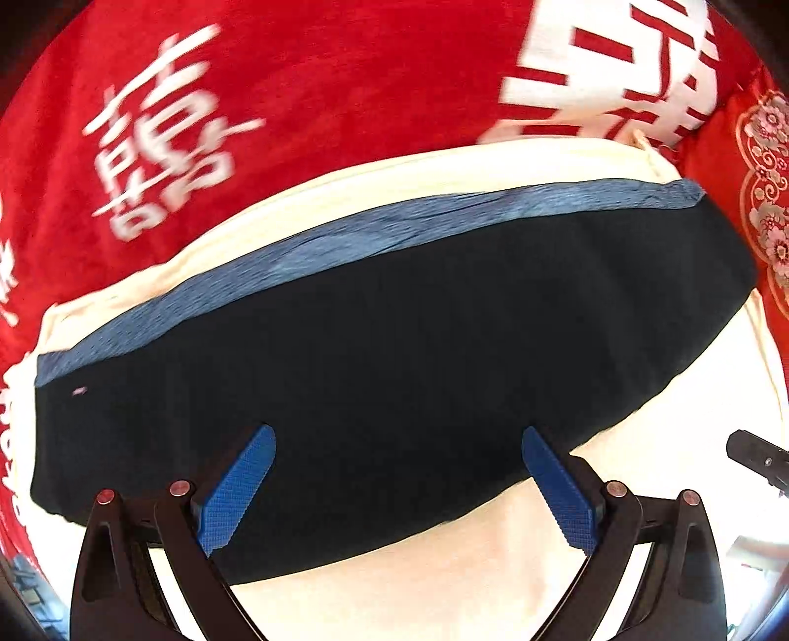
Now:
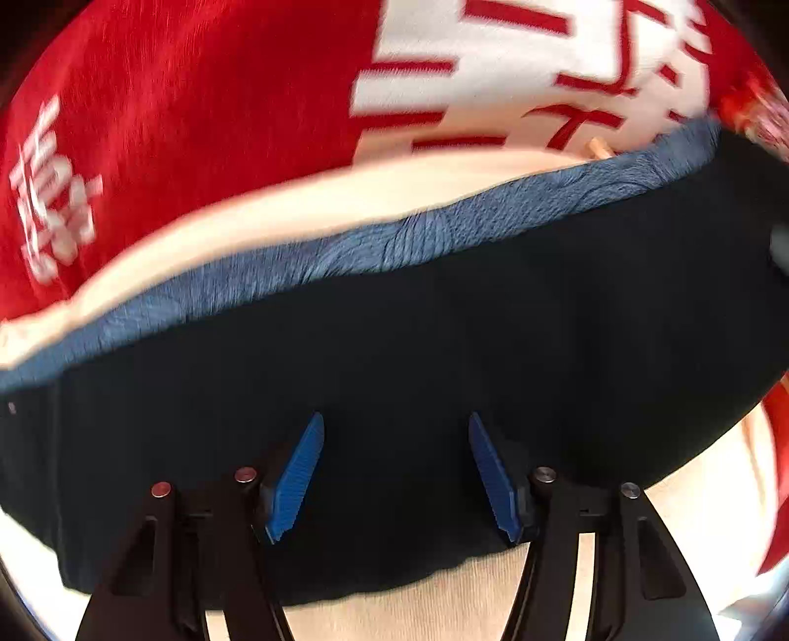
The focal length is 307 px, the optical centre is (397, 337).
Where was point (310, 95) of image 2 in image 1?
[471, 83]
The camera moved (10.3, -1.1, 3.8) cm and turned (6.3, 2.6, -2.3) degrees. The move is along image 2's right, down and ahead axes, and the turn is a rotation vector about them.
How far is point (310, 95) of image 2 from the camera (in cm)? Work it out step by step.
In image 1: (471, 83)
Lens distortion: too large to triangulate
Depth ≈ 13.6 cm
